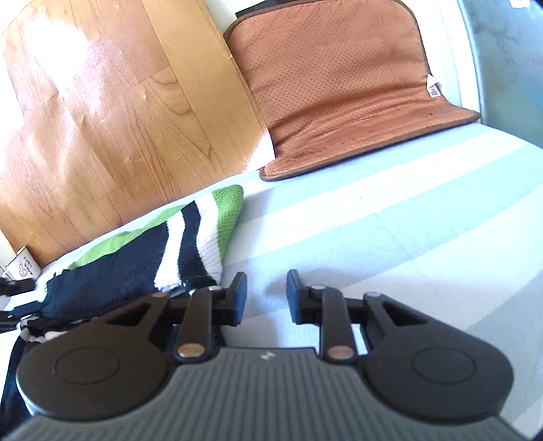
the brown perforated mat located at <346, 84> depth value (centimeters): 35.2
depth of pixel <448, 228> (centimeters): 15.2
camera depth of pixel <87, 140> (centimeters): 36.0
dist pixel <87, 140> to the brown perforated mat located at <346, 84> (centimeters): 46.0
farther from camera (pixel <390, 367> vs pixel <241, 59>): pixel <241, 59>
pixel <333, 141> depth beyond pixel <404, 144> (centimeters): 6.7
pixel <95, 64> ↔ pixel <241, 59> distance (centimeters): 24.6
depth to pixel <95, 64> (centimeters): 29.0
